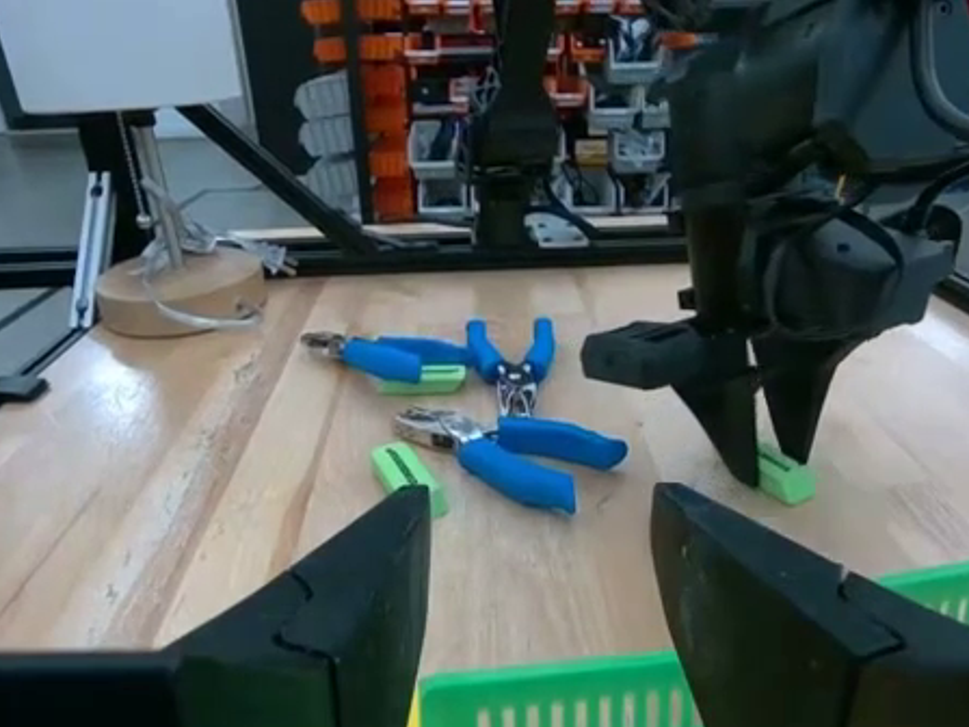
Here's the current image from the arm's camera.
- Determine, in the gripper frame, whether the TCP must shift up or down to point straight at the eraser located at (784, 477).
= down
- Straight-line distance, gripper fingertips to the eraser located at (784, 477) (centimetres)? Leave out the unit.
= 28.2
